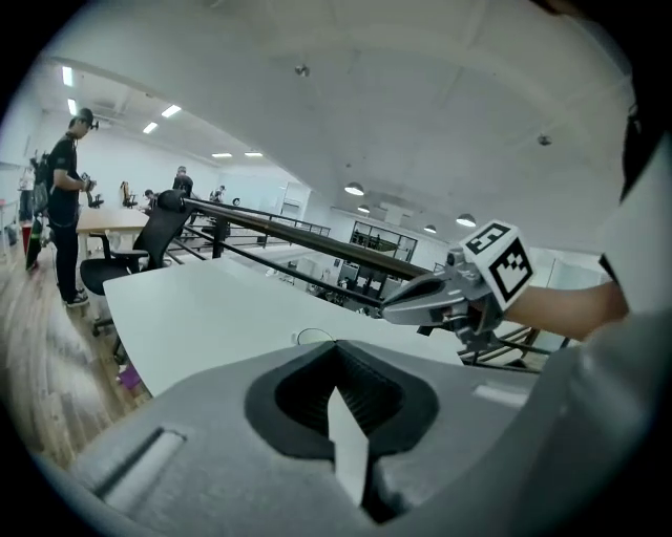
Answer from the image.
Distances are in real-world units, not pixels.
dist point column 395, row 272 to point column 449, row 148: 3.98 m
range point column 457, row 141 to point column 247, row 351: 4.39 m
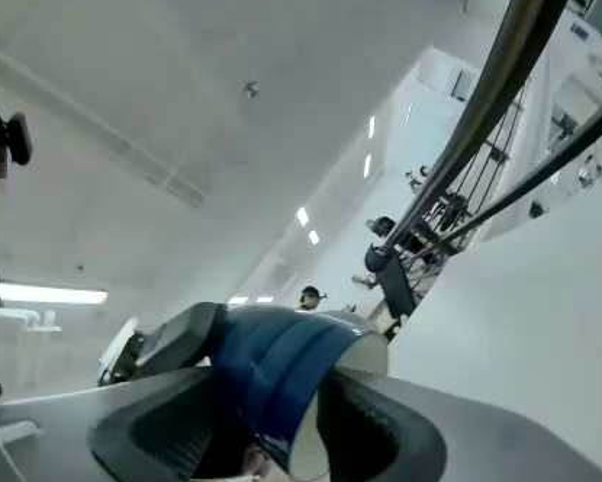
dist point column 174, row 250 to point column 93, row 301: 1.39 m
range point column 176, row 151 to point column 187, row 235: 1.23 m
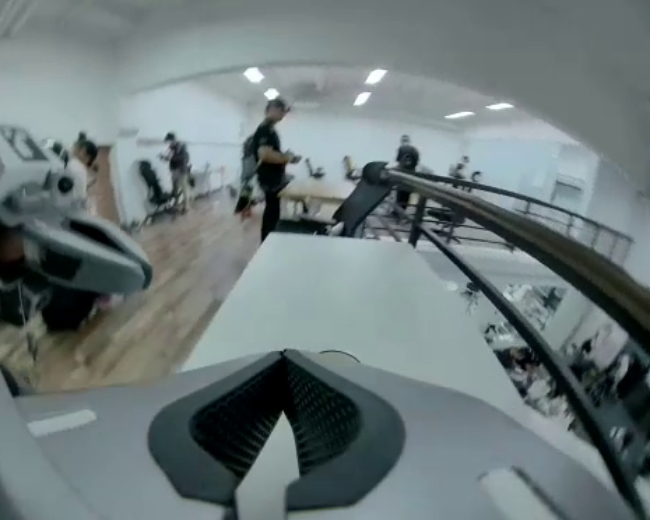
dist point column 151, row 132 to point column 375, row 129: 5.36 m
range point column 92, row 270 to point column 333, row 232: 1.41 m
